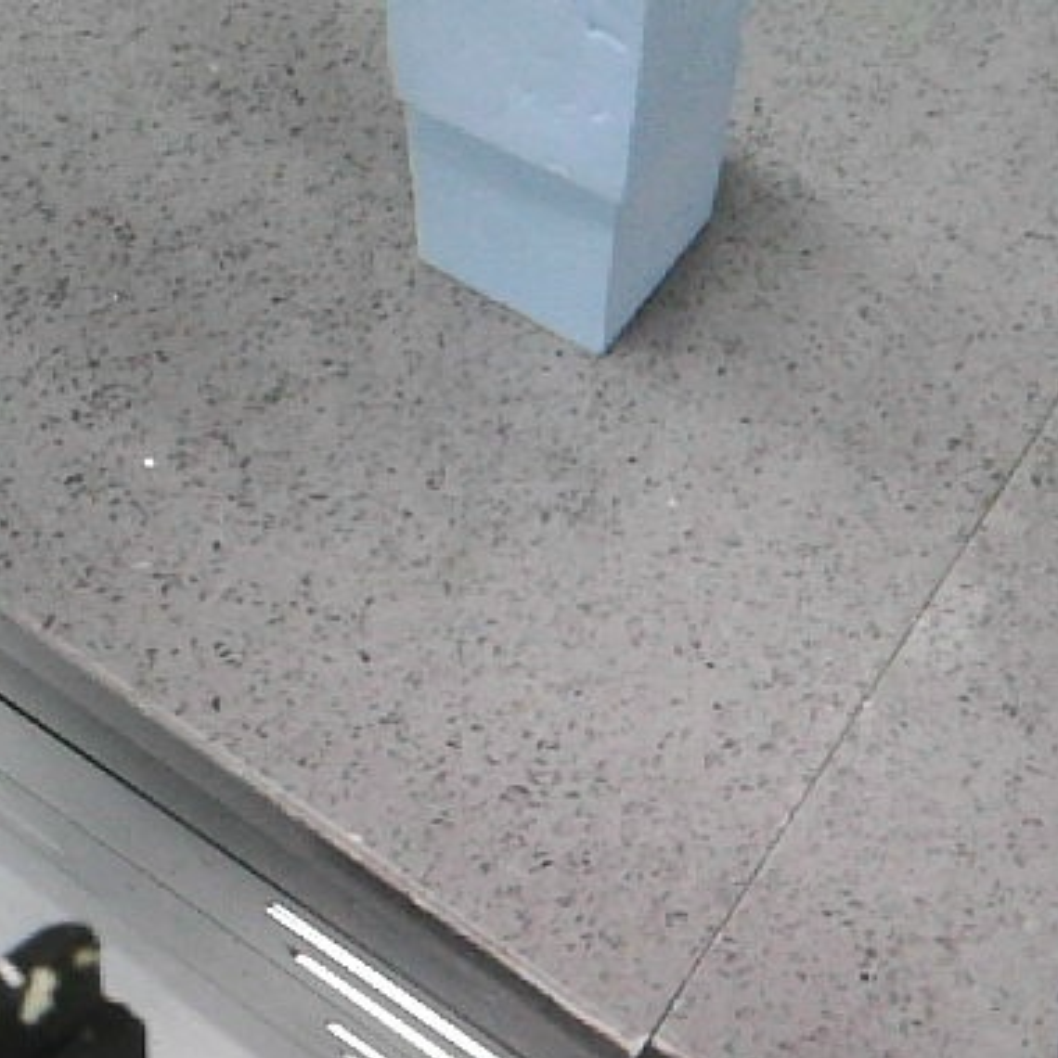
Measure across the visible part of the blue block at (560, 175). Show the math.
Actual size ~ 7.8 cm
Opposite edges: (416, 175), (716, 175)
Size in the image = 716 - 416 = 300 px
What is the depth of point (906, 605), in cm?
33.4
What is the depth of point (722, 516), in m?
0.34
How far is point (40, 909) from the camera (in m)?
1.14
